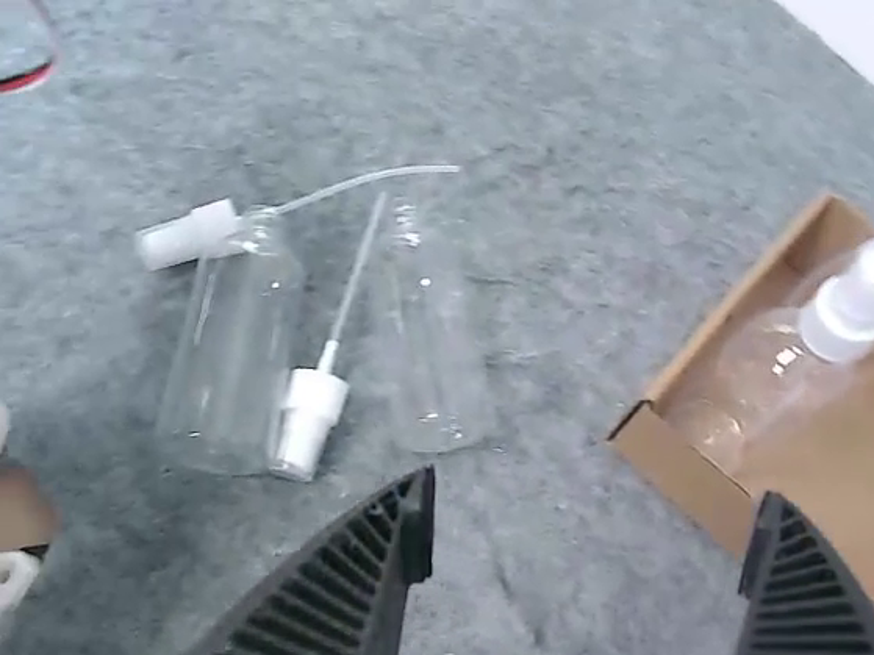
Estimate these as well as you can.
Looking through the camera, the bottle at (221,410) is about 27.7 centimeters away.
The longest measurement of the bottle at (221,410) is around 11.8 centimeters.
